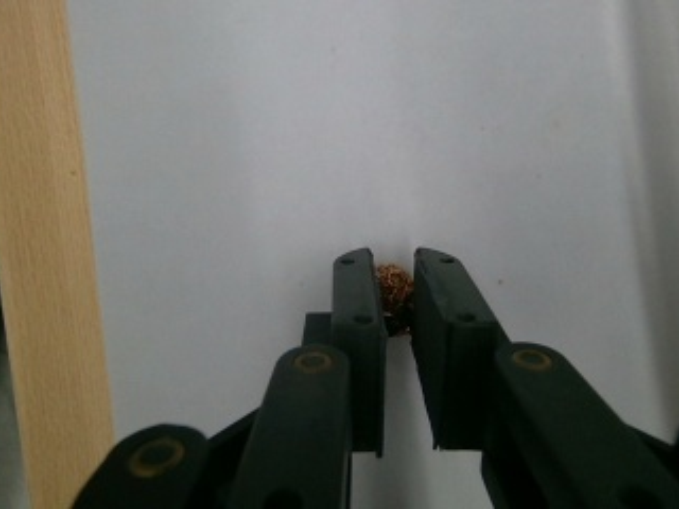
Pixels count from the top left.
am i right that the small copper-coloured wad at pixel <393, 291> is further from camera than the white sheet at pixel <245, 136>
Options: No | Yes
No
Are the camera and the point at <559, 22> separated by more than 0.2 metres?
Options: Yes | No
No
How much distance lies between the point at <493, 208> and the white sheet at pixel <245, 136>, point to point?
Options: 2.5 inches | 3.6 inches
2.5 inches
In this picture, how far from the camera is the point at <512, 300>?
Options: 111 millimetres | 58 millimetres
111 millimetres
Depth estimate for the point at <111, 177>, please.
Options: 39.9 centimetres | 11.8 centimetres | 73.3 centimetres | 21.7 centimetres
11.8 centimetres
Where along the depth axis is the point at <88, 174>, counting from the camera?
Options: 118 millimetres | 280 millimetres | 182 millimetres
118 millimetres
